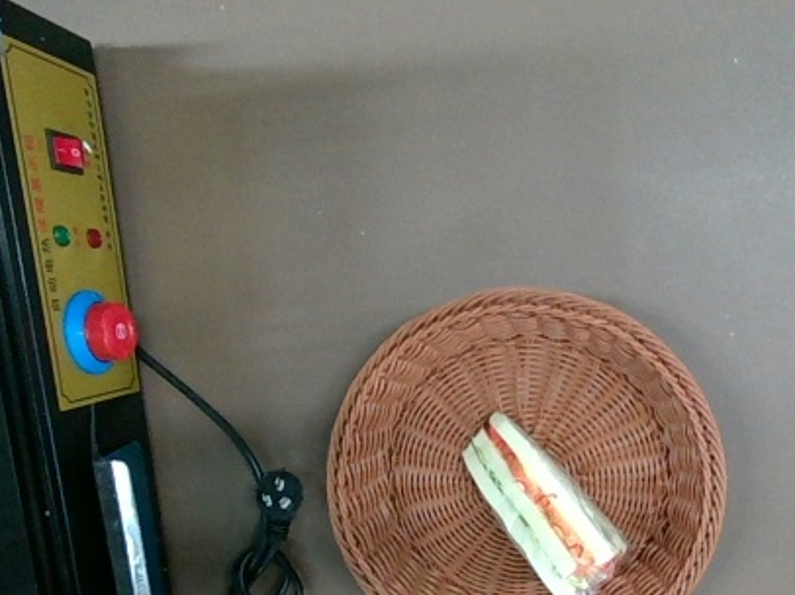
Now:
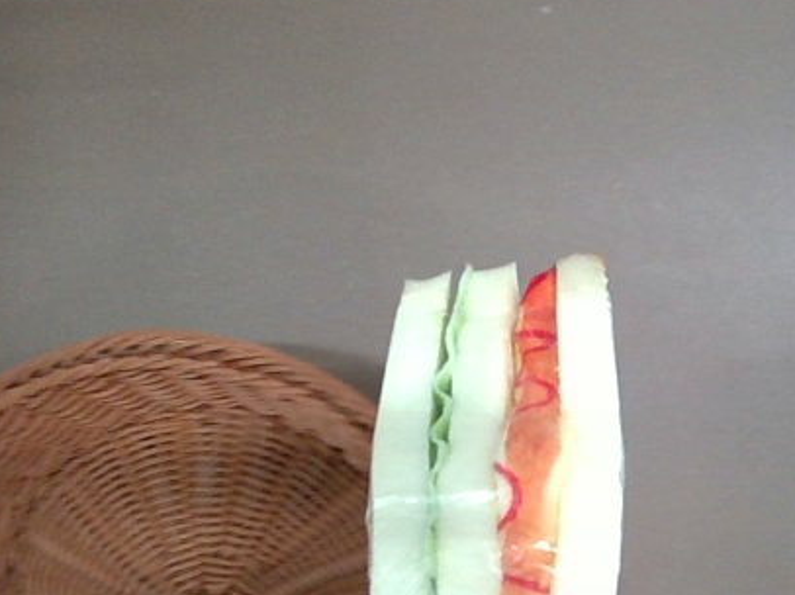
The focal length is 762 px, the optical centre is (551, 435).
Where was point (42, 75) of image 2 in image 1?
[403, 122]
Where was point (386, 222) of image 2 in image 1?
[630, 208]
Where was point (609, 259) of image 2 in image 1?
[779, 225]
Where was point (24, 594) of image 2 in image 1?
[398, 465]
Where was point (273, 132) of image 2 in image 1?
[555, 151]
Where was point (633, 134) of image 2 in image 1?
[794, 140]
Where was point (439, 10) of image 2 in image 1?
[665, 64]
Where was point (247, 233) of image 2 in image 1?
[538, 220]
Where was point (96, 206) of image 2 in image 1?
[439, 207]
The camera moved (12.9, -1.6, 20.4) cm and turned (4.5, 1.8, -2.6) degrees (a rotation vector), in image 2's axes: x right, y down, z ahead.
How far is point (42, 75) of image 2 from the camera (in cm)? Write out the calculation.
Match in image 1: (403, 122)
Lens distortion: small
Without the rotation = (403, 122) rotated by (-4.5, -1.8, 2.6) degrees = (395, 181)
Disparity in x = 395 - 42 = 353 px
Pixels from centre = 395 - 551 = -156 px
Depth = (focal length × move right - pixels from centre × move ahead) / disparity = (762 × 12.9 - (-156) × 20.4) / 353 = (9829.8 - (-3182.4)) / 353 = 13012.2 / 353 = 36.9 cm
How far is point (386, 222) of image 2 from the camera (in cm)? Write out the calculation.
Match in image 1: (630, 208)
Lens distortion: small
Without the rotation = (630, 208) rotated by (-4.5, -1.8, 2.6) degrees = (613, 276)
Disparity in x = 613 - 386 = 227 px
Pixels from centre = 613 - 551 = 62 px
Depth = (focal length × move right - pixels from centre × move ahead) / disparity = (762 × 12.9 - 62 × 20.4) / 227 = (9829.8 - 1264.8) / 227 = 8565 / 227 = 37.7 cm
